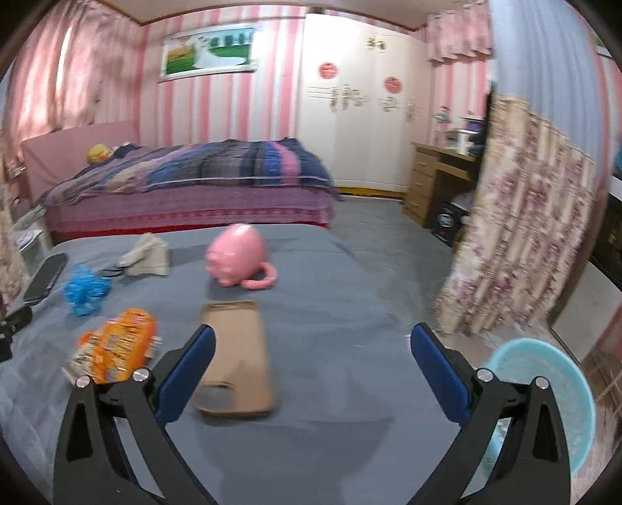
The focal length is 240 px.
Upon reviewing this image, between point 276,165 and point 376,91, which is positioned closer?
point 276,165

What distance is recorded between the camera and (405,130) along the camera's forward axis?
2.354 m

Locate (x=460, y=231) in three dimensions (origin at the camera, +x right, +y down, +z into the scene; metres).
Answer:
(1.139, -0.180, 1.571)

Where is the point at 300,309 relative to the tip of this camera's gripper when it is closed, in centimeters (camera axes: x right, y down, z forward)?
(-1.5, 3.3, 17.0)

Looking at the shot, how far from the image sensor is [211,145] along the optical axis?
2105 millimetres

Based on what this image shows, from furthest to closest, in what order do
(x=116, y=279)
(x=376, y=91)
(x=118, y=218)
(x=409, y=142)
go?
(x=409, y=142) > (x=376, y=91) > (x=118, y=218) > (x=116, y=279)

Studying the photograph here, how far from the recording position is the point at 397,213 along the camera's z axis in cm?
224.4

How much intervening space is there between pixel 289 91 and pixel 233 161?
2.062m

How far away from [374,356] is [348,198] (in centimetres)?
240.2

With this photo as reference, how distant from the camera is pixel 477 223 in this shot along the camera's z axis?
0.660 m

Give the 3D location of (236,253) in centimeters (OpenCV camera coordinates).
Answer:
(-10.1, -0.2, 31.2)

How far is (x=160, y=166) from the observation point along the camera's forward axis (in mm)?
1127

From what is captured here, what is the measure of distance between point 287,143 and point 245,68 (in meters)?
1.330

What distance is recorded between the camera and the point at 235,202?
1.142m

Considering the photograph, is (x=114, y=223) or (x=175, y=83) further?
(x=175, y=83)

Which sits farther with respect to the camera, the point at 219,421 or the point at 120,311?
the point at 120,311

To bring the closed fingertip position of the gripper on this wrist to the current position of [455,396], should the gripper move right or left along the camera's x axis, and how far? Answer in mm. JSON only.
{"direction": "right", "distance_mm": 49}

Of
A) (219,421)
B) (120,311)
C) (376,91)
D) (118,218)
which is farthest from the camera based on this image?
(376,91)

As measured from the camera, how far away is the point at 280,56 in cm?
220.3

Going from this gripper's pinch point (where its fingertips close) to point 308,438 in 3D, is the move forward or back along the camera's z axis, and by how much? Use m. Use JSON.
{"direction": "forward", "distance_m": 0.030}

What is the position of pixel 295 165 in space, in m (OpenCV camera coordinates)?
(-0.083, -0.453, 1.158)

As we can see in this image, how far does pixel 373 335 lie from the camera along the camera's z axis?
267 mm

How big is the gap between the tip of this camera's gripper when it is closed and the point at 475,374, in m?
0.088

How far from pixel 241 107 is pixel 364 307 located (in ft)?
10.046

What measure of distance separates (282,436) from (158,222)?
51.06 inches

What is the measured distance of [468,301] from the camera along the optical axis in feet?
2.457

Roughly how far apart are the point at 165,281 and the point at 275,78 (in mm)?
3036
